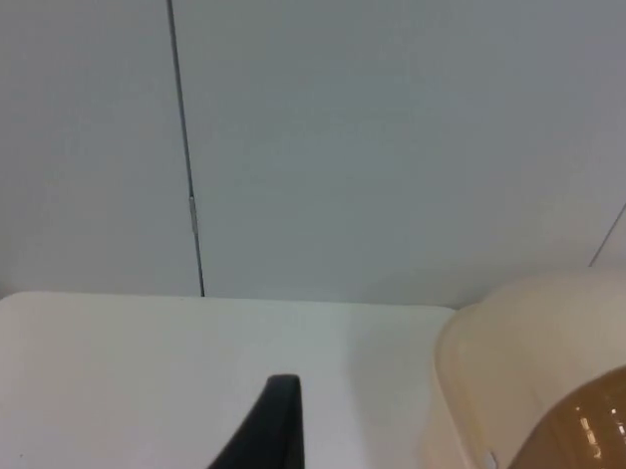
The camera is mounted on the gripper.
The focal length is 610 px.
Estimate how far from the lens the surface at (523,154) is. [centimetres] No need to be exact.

51

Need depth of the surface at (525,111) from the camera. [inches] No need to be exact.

19

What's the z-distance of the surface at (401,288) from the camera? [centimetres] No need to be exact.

65

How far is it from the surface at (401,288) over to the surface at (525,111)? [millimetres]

237

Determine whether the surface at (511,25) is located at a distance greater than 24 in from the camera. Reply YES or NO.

NO

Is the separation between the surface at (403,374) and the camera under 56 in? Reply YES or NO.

YES

